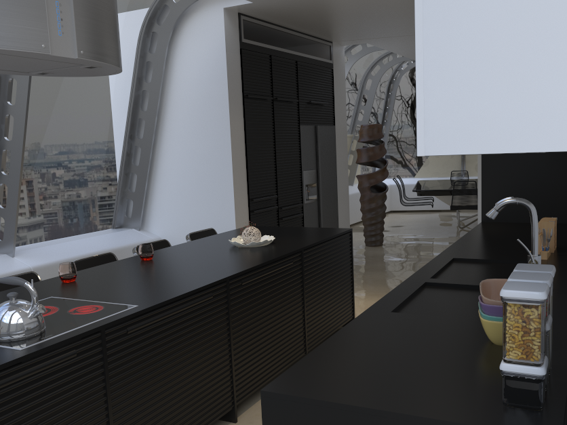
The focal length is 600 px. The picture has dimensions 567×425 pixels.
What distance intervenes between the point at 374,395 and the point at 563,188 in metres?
3.68

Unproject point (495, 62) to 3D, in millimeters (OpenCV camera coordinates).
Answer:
(474, -337, 1343)

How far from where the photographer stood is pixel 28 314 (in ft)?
7.88

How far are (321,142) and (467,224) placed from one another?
396cm

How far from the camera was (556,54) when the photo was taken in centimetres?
128

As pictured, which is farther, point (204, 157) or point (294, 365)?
point (204, 157)

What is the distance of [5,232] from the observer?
5228 millimetres

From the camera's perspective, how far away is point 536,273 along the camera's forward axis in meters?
1.68

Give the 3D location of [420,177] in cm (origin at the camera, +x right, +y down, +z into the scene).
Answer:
(307, -79, 1346)

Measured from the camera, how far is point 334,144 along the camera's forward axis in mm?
8100

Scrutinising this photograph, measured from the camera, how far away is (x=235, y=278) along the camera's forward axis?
3.41 m

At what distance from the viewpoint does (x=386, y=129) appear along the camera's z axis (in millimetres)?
13082

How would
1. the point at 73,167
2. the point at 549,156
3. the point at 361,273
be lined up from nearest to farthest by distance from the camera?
the point at 549,156 < the point at 73,167 < the point at 361,273

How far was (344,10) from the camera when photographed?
6157 millimetres

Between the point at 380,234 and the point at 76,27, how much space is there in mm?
7081

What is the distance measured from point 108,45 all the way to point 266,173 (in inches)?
157

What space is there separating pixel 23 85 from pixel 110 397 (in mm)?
3264

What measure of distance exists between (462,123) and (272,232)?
361 centimetres

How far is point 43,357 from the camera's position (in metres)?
2.23

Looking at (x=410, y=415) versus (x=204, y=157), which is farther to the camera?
(x=204, y=157)

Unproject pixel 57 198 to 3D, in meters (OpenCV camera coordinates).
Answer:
(-2.19, -0.13, 5.88)

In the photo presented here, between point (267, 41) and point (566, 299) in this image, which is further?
point (267, 41)

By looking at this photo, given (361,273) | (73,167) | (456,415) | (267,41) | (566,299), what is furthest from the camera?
(267,41)
